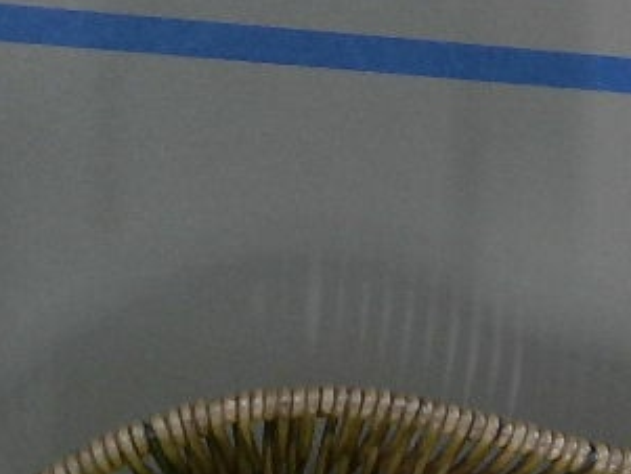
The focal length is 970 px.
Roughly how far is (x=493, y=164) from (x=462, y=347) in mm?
51

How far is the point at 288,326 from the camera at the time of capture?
0.871 ft

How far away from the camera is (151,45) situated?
0.26 metres

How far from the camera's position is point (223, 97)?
10.24 inches

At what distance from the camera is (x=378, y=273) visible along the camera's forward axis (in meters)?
0.27

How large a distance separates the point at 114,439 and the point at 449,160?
0.12m

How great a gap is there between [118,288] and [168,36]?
0.07 metres

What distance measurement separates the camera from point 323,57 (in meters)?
0.26

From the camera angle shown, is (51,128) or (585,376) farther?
(585,376)

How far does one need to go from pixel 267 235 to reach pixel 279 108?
0.115 ft

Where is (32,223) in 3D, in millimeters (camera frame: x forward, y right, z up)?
(253, -76, 4)

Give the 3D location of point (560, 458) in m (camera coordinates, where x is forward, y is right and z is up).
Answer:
(0.232, 0.056, -0.051)

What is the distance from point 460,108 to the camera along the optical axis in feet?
0.89

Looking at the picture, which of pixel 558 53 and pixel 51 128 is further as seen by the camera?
pixel 558 53

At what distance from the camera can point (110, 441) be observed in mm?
219

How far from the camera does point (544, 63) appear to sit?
0.27 metres

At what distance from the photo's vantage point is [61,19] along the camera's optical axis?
9.93 inches

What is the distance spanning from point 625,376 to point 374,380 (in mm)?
71

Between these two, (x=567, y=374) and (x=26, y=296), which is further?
(x=567, y=374)

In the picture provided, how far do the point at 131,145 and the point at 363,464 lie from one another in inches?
4.04

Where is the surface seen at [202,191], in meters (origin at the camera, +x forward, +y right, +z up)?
(0.260, -0.031, 0.012)
